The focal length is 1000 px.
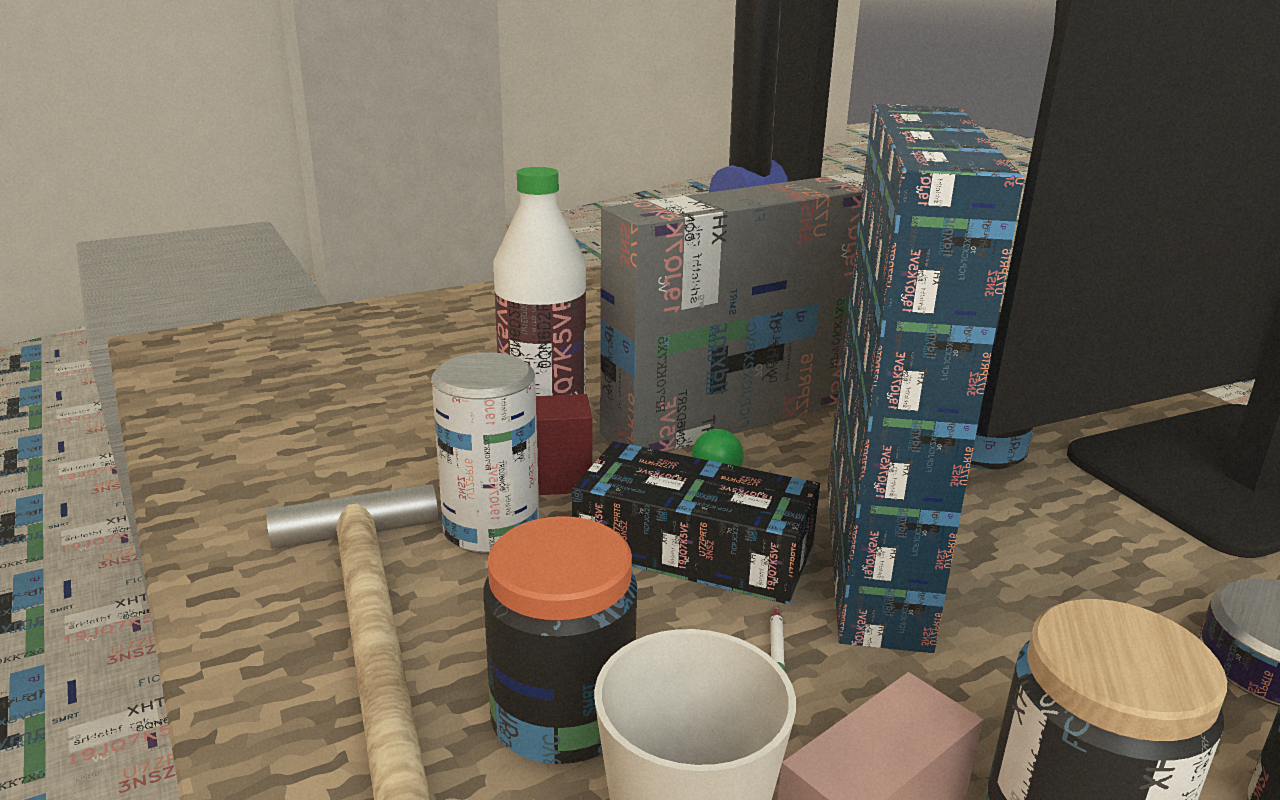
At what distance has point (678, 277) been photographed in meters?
0.741

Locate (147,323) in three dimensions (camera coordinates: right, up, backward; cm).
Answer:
(-74.4, 11.6, -151.5)

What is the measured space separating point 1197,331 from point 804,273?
282 millimetres

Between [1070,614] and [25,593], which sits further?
[25,593]

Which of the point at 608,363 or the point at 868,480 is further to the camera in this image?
the point at 608,363

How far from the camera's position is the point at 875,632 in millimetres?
588

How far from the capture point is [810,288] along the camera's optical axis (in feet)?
2.674

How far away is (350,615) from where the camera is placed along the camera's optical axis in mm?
582

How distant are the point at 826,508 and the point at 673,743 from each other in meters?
0.308

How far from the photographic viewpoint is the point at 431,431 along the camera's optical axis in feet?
2.714

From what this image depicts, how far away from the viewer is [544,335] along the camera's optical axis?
73.7cm

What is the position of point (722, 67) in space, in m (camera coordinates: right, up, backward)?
(0.388, 1.564, -4.719)

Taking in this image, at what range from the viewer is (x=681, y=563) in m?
0.645

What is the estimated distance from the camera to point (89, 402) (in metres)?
2.540

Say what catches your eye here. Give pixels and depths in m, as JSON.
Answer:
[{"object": "ball", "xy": [719, 447], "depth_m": 0.741}, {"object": "jar", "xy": [1109, 708], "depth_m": 0.395}]

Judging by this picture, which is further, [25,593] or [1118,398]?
[25,593]

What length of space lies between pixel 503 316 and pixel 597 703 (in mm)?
396

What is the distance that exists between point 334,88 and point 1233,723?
287.7cm
